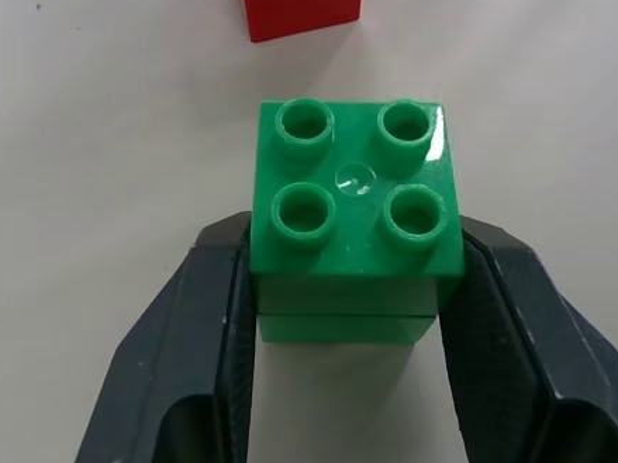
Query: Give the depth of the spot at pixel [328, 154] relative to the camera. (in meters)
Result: The spot at pixel [328, 154] sits about 0.083 m away.
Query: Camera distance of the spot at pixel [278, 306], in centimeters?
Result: Looks like 8.9 cm.
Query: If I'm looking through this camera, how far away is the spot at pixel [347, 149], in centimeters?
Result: That's 8.3 cm.
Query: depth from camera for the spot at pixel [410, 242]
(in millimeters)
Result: It's 74 mm away.
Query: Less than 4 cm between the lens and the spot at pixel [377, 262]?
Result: no
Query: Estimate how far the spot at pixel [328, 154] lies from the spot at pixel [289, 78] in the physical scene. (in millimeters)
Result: 74 mm
